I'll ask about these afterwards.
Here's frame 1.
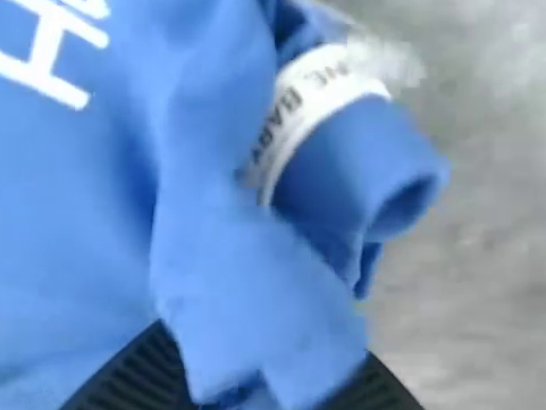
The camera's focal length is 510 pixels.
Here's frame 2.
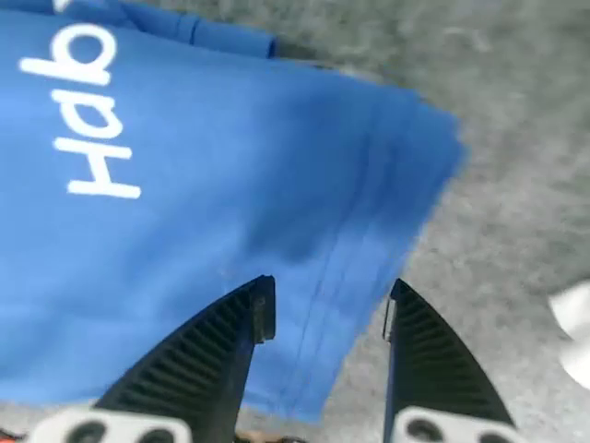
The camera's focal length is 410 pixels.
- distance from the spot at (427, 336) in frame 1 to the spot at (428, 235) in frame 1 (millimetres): 32
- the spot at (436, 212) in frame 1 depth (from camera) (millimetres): 121
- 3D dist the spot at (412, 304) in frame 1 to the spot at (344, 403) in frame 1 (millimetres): 49
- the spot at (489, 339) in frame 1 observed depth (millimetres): 136
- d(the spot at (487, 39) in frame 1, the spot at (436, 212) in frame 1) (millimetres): 40
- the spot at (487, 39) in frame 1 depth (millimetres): 102
